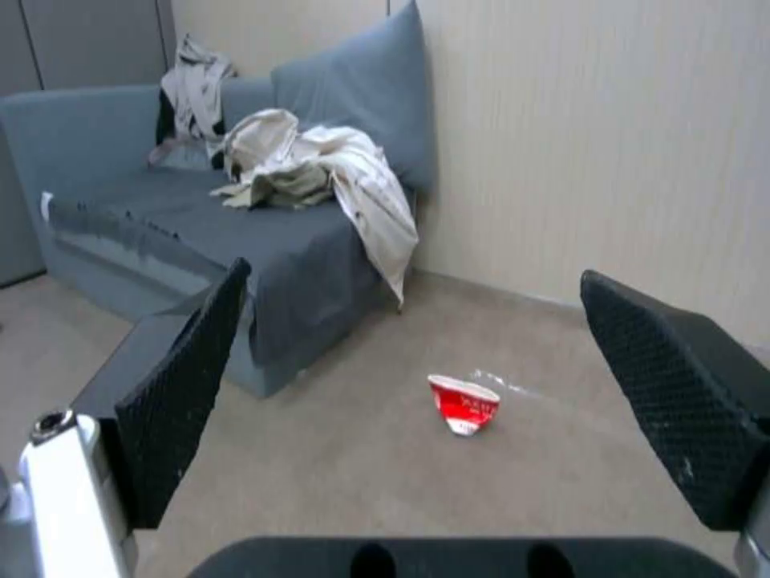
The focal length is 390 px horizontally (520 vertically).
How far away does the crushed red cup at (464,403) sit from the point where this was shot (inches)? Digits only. 33.2
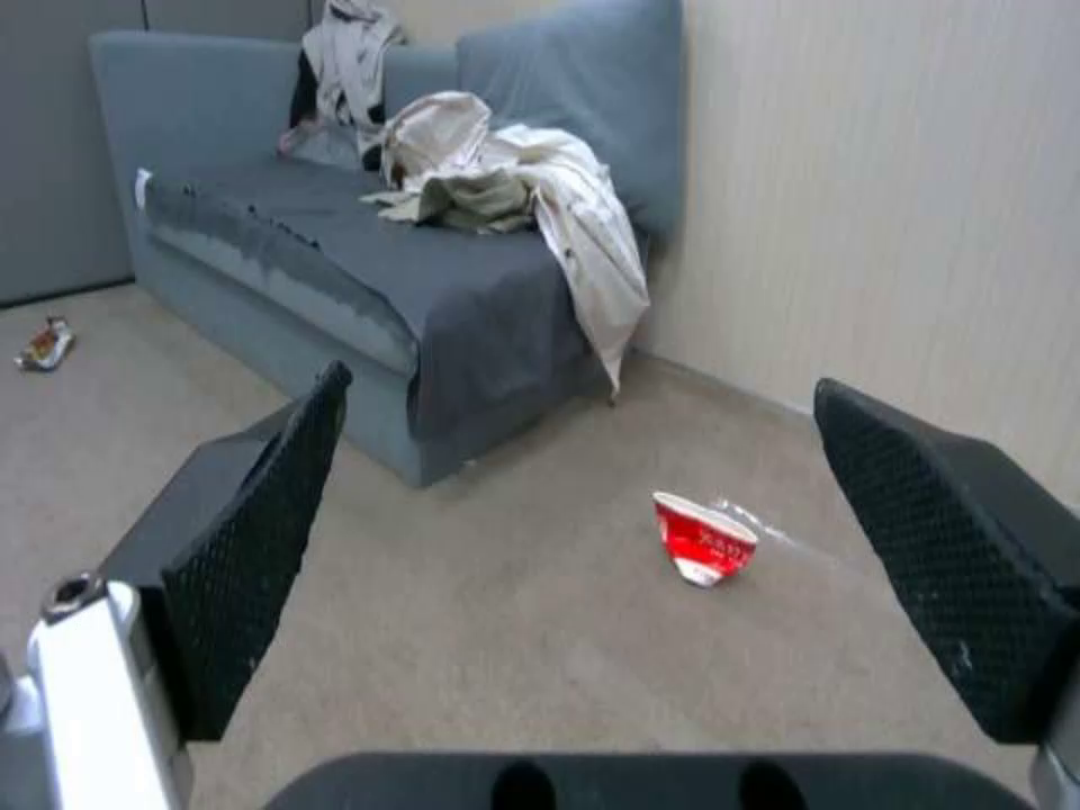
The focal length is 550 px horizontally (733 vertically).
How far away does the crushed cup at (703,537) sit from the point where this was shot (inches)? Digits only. 32.1
